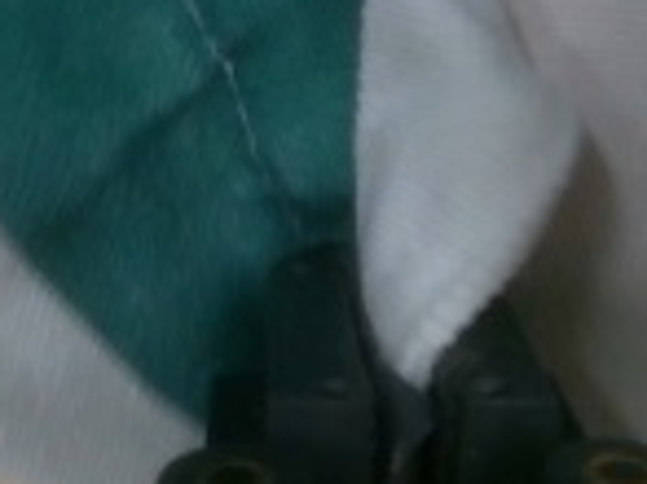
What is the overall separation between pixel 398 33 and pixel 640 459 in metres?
0.053

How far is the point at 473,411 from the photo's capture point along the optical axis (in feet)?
0.254

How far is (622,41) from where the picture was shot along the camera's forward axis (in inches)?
4.52

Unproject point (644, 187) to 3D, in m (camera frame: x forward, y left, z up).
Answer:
(0.116, -0.038, 0.007)

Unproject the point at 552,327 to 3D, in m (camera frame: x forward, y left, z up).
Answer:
(0.123, -0.029, -0.011)

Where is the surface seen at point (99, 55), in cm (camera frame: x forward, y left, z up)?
(9.7, 2.3, 1.9)

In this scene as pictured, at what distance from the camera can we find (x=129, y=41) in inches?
3.87

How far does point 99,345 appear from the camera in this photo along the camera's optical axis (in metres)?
0.101

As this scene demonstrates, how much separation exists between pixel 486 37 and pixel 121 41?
39 millimetres

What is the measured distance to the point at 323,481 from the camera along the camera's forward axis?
0.078m

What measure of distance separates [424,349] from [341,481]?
0.018 m

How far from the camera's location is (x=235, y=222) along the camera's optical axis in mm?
106

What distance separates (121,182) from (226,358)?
0.022 meters

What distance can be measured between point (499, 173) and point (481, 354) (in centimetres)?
2.0

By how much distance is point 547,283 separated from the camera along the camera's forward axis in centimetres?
12.2

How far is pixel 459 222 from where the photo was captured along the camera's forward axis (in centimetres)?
9.4

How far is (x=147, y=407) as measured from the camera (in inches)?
4.07
